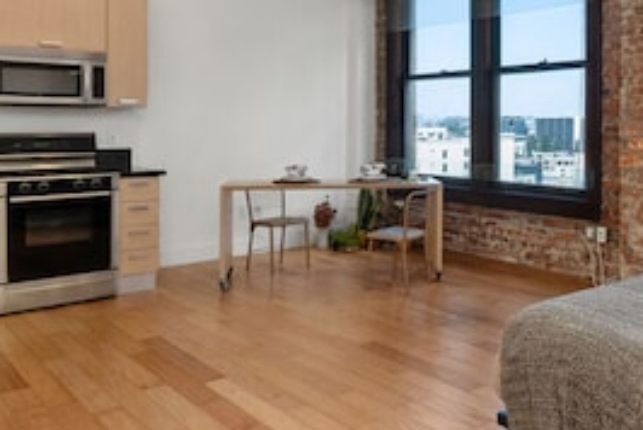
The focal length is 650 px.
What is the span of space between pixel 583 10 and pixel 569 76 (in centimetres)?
57

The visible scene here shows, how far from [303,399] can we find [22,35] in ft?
11.7

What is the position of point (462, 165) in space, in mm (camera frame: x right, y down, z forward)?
(1448, -508, 6378)

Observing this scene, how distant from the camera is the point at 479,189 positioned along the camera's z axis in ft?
20.0

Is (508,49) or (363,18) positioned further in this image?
(363,18)

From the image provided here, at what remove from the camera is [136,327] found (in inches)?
188

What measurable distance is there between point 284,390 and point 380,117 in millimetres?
4453

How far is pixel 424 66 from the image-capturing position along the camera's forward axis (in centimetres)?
682

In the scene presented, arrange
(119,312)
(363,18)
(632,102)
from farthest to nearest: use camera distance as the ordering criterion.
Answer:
(363,18) → (119,312) → (632,102)

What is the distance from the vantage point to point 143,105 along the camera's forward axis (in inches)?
232

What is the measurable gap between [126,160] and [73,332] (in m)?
1.78

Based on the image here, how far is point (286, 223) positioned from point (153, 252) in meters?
1.10

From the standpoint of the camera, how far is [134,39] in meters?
5.62

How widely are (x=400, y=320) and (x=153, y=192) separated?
7.71ft

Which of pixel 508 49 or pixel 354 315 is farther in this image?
pixel 508 49

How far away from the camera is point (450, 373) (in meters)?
3.61

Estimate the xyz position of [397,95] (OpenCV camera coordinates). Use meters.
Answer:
(0.89, -1.37, 7.20)

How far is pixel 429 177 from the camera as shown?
660 centimetres

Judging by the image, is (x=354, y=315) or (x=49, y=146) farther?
(x=49, y=146)

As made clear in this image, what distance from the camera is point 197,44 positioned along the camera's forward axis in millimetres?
6399

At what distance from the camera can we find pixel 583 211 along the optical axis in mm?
5096

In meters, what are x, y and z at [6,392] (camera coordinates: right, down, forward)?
(-1.50, 0.83, 3.82)

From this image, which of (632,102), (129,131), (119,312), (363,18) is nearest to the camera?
(632,102)
